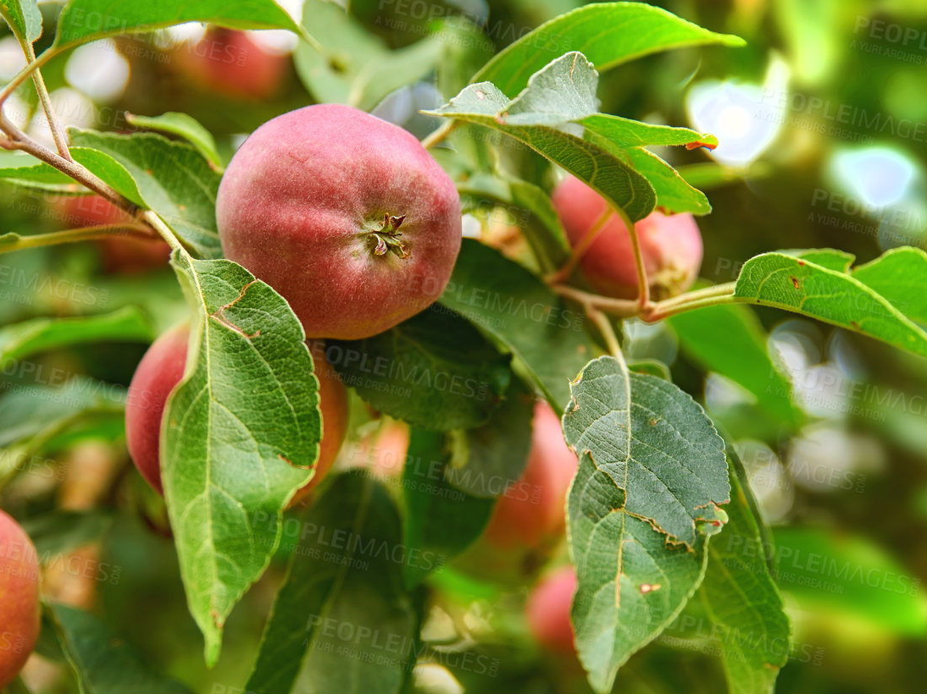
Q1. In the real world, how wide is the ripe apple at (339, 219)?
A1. Close to 6.6 centimeters.

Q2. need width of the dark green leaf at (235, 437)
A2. Best guess: 3.7 centimeters.

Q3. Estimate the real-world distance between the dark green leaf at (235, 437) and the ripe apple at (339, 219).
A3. approx 6.7 centimeters

